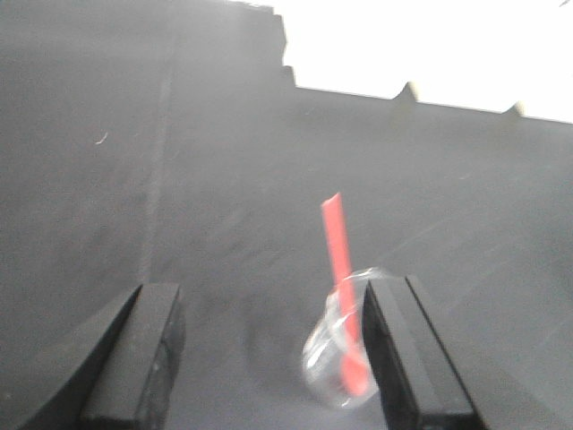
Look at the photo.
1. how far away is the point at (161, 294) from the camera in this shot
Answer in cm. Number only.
10.4
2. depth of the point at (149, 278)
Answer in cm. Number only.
31.5
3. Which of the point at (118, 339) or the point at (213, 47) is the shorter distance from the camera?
point at (118, 339)
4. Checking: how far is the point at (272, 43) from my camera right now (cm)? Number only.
58.5
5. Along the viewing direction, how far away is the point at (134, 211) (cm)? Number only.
35.2
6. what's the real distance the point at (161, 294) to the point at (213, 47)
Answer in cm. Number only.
49.2
